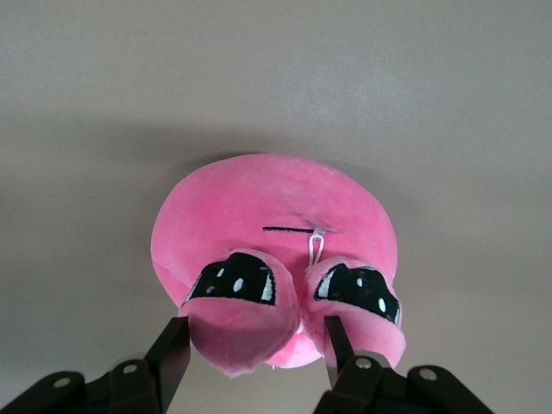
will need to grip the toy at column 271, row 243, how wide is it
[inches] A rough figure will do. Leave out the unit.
7

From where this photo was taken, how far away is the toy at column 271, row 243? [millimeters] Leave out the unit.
187

